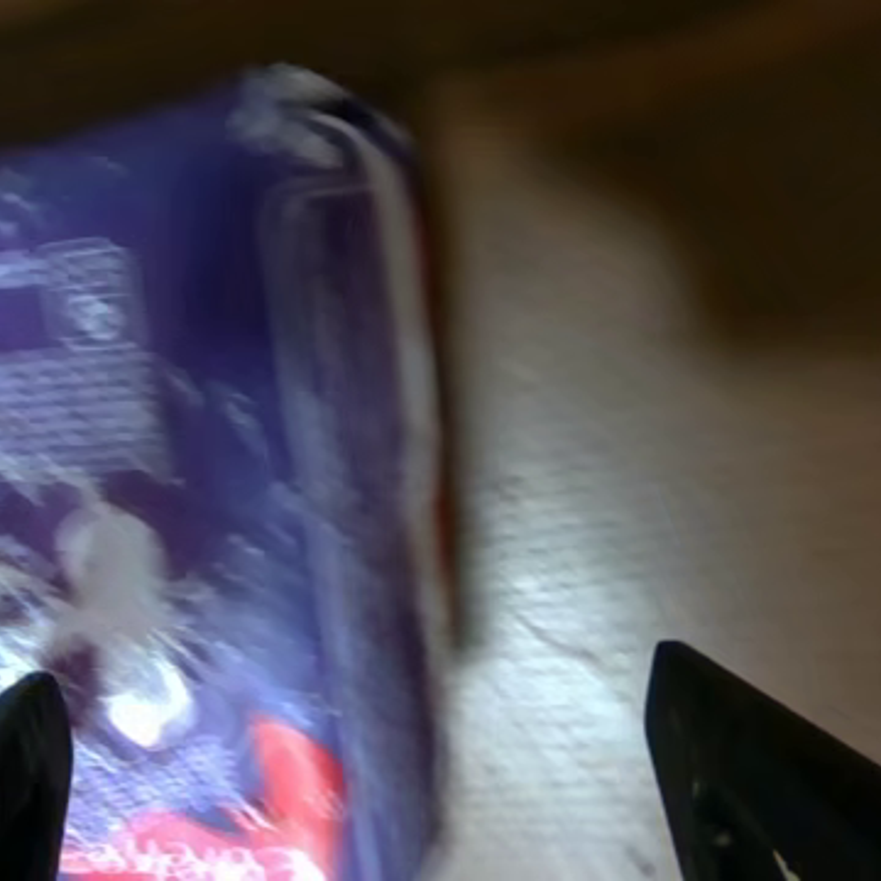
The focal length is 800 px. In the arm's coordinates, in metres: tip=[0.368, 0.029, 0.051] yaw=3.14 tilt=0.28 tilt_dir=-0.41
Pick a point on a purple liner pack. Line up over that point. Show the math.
Purple liner pack: at (18, 387)
Where the gripper would land: (420, 525)
Error right in the image ≈ -0.054 m
Error up in the image ≈ 0.033 m
Image right, in the arm's axes = (cos(yaw), sin(yaw)) = (cos(3.14), sin(3.14)) = (-1.000, 0.002)
Image up, in the arm's axes = (-sin(yaw), cos(yaw)) = (-0.002, -1.000)
Move = error right · image right + error up · image up = -0.054 · (-1.000, 0.002) + 0.033 · (-0.002, -1.000) = (0.054, -0.033) m
Target = tip + move = (0.368, 0.029) + (0.054, -0.033) = (0.422, -0.004) m
Distance to move = √(0.054² + (-0.033)²) = 0.063 m
Lined up to begin with (within 0.02 m)? 0.063 ≥ 0.02, so no
